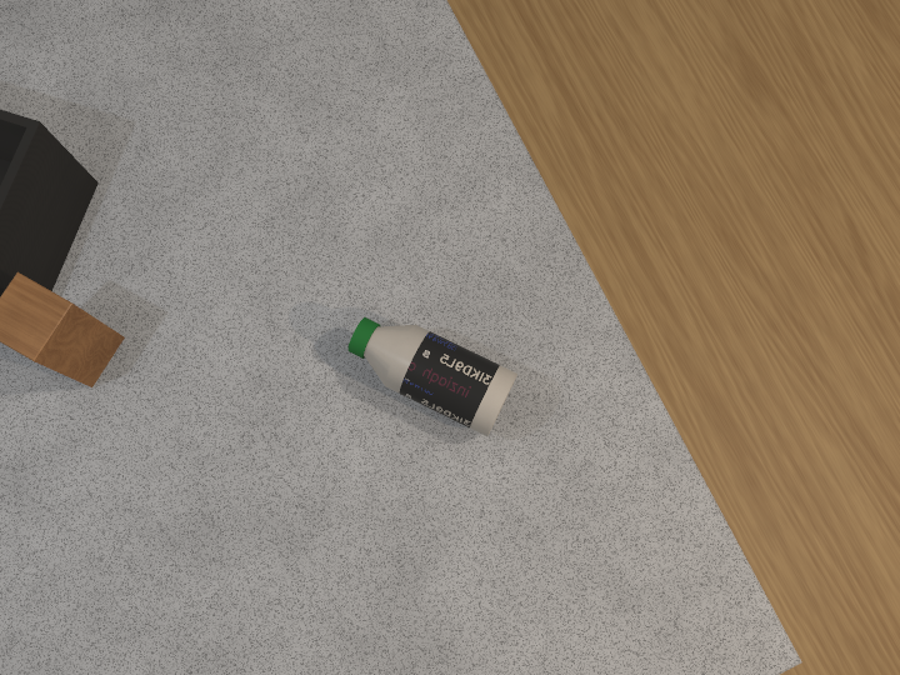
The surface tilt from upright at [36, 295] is 90 deg.
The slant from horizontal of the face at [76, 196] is 90 deg.
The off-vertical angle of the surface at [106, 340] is 0 deg.
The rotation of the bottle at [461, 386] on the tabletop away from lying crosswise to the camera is 26 deg.
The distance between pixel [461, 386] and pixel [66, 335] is 11.3 inches.
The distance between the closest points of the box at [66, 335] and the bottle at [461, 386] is 7.3 inches.
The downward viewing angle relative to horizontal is 77 deg.
